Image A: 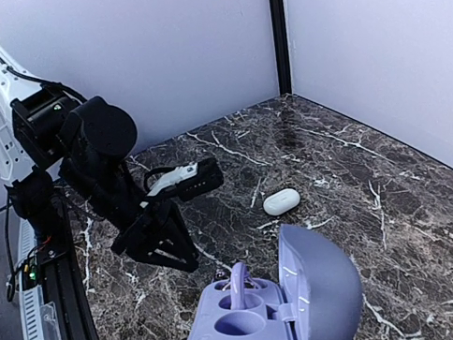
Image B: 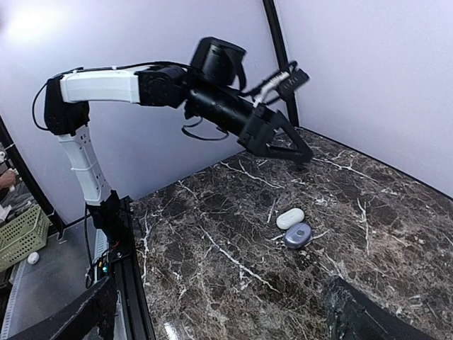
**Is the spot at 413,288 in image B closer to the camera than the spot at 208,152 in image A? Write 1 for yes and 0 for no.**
1

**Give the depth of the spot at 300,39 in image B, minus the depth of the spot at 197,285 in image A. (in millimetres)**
280 millimeters

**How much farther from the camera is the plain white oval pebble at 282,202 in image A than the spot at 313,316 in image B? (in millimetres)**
201 millimeters

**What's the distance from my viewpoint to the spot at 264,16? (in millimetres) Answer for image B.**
around 775 millimeters

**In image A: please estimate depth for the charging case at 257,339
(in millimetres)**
around 70 millimeters

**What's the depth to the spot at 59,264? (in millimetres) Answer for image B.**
around 594 millimeters

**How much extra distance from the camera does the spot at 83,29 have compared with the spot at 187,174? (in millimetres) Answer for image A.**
around 305 millimeters

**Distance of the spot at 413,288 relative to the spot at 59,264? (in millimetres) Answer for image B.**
around 887 millimeters

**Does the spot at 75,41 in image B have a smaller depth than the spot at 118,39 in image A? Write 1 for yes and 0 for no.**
1

